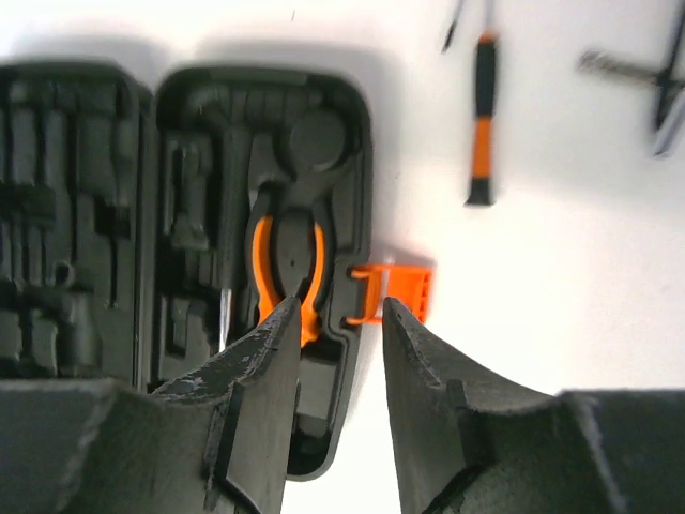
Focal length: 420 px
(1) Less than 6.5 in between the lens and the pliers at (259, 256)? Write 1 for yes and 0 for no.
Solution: 0
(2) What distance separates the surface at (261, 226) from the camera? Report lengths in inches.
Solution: 10.0 in or so.
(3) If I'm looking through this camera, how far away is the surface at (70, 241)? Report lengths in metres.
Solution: Roughly 0.297 m from the viewpoint.
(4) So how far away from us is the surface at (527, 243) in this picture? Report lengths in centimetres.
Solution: About 24.4 cm from the camera.
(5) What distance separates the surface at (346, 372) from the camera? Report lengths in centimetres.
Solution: Roughly 24.8 cm from the viewpoint.
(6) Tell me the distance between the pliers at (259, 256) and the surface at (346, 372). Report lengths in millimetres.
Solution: About 87 mm, straight-line.
